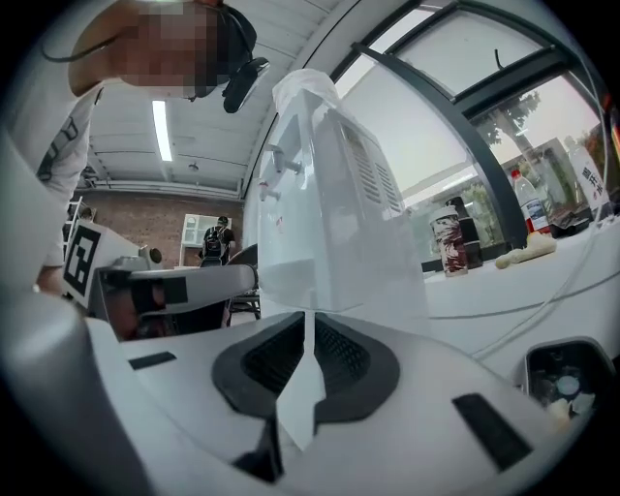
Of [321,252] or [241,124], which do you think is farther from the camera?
[241,124]

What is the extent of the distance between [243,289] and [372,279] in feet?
0.477

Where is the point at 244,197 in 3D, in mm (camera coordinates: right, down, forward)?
(-1711, -1224, 3502)

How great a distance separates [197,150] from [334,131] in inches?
128.65

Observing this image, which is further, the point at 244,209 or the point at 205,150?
the point at 244,209

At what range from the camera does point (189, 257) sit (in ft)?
8.403

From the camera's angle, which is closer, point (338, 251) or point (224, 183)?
point (338, 251)

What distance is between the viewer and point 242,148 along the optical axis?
232.3 cm

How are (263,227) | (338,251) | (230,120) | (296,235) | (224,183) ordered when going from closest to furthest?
(338,251)
(296,235)
(263,227)
(230,120)
(224,183)

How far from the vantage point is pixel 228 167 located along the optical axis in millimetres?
2680

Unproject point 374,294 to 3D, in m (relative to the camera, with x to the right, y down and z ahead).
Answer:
(0.078, 0.061, 0.166)

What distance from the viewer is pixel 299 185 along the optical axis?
0.269 m

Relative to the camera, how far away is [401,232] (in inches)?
10.27

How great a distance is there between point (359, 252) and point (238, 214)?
149.79 inches

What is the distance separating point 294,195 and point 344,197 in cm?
13.6

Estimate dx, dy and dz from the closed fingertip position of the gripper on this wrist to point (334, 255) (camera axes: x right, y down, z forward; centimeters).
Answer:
(3.1, -4.2, 4.2)

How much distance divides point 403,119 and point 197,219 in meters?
3.573

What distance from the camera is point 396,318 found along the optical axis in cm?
17.0

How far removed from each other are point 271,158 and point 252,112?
7.763 ft

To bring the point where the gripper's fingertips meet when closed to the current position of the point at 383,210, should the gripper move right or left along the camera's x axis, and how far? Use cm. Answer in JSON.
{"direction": "right", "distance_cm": 13.3}

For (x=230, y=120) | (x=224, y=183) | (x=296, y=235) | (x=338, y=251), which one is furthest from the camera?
(x=224, y=183)

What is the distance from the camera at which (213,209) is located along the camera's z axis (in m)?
3.086

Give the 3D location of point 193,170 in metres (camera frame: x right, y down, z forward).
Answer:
(-2.164, -1.372, 2.095)

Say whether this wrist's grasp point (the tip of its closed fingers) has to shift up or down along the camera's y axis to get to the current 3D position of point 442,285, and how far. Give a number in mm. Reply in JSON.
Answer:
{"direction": "down", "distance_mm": 48}

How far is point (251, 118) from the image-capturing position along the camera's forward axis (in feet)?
5.849

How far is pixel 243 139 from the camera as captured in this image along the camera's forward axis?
6.961ft

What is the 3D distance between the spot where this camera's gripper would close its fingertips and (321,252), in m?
0.067
